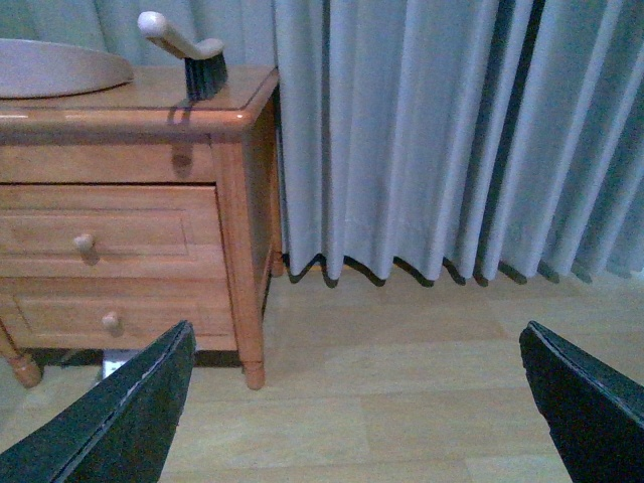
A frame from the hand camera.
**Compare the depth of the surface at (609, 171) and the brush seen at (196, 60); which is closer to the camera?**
brush seen at (196, 60)

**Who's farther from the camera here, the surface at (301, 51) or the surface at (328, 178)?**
surface at (328, 178)

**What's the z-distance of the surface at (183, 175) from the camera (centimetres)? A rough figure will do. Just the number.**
51

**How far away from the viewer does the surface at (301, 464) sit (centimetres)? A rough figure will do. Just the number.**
63

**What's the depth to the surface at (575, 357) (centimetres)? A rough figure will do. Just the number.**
8

